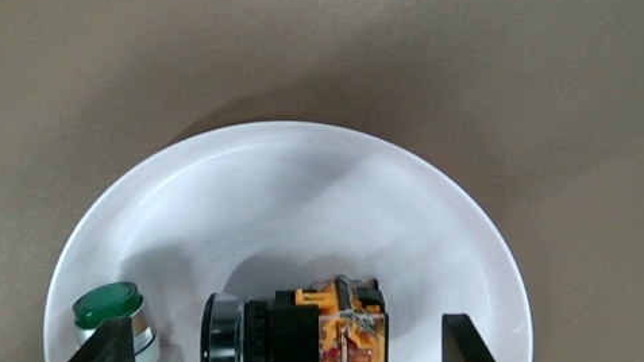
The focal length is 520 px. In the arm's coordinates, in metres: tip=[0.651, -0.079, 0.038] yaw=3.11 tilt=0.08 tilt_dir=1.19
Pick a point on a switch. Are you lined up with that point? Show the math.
Switch: pixel (297, 339)
Going straight down, the gripper lands at: (297, 257)
Error right in the picture ≈ 0.002 m
Error up in the picture ≈ -0.020 m
Picture right, in the arm's axes = (cos(yaw), sin(yaw)) = (cos(3.11), sin(3.11)) = (-1.000, 0.032)
Picture up, in the arm's axes = (-sin(yaw), cos(yaw)) = (-0.032, -1.000)
Move = error right × picture right + error up × picture up = 0.002 × (-1.000, 0.032) + (-0.020) × (-0.032, -1.000) = (-0.001, 0.020) m
New position = tip + move = (0.651, -0.079) + (-0.001, 0.020) = (0.650, -0.059) m
Length of the move = √((-0.001)² + 0.020²) = 0.02002 m
Lined up (within 0.02 m)? 0.02002 ≥ 0.02, so no
